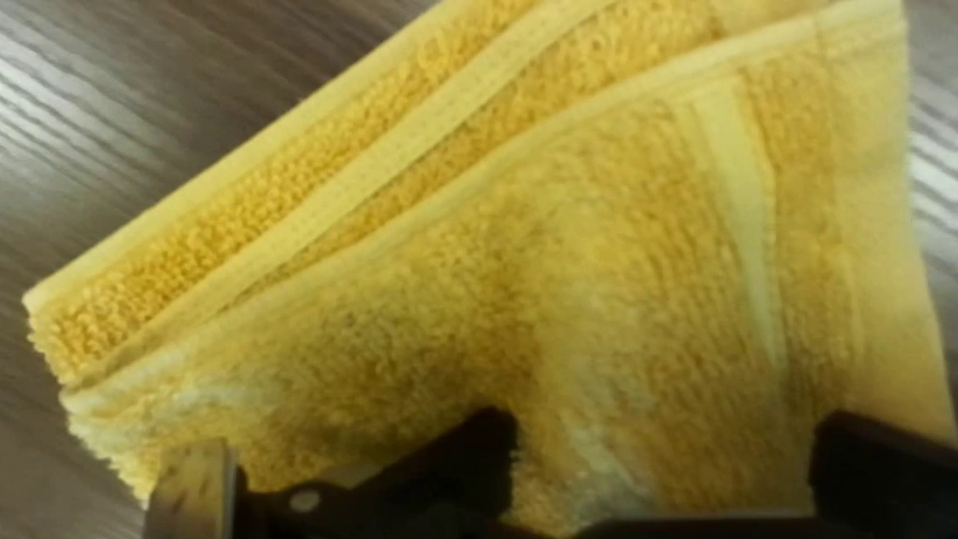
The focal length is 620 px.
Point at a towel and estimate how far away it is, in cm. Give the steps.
Pixel: (584, 281)
Edge pixels: (29, 316), (912, 227)
Apparent size = sqrt((912 - 29)^2 + (316 - 227)^2) = 887 px
Physical size ≈ 19.1 cm
Depth = focal length * physical size / apparent size = 620 * 19.1 / 887 = 13.4 cm
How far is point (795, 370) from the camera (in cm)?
13.5
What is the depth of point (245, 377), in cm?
13.8
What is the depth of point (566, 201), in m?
0.13
